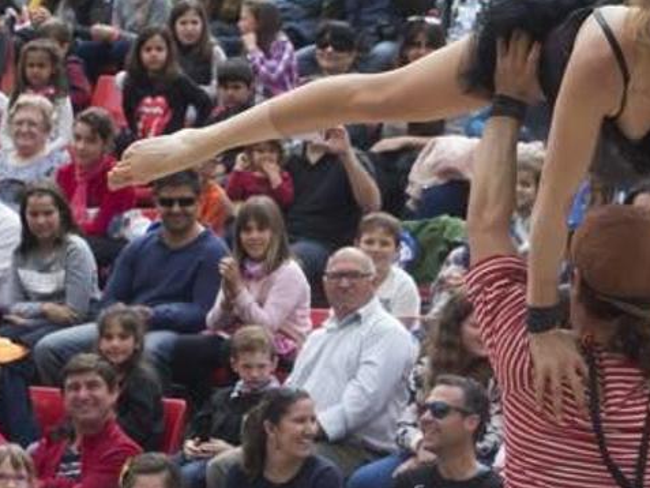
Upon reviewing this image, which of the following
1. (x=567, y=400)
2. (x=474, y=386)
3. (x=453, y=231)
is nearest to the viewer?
(x=567, y=400)

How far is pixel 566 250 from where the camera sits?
509cm

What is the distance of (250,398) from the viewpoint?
418 inches

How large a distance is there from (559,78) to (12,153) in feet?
27.6

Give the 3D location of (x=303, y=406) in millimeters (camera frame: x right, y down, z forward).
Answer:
(-71, 527, 9576)

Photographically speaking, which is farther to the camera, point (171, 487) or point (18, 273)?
point (18, 273)

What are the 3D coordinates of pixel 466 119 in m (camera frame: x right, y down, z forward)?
(0.63, -0.55, 13.10)

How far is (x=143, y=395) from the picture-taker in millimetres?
10774

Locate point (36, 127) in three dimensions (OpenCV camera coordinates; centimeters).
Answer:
(-130, -52, 1328)

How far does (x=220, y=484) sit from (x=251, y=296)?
4.55ft

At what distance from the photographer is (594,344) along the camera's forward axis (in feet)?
15.6

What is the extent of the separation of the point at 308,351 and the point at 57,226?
66.7 inches

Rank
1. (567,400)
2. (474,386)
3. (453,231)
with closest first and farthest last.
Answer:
(567,400), (474,386), (453,231)

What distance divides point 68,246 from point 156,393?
4.44 ft

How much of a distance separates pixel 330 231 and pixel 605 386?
24.8 feet

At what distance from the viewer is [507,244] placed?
5018 mm

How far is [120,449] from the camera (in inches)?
412

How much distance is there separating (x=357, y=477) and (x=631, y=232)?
208 inches

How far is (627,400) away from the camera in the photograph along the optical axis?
476 centimetres

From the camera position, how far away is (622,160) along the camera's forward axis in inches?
206

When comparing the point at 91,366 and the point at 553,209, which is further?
the point at 91,366

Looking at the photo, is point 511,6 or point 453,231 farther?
point 453,231

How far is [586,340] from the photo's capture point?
4.77 m
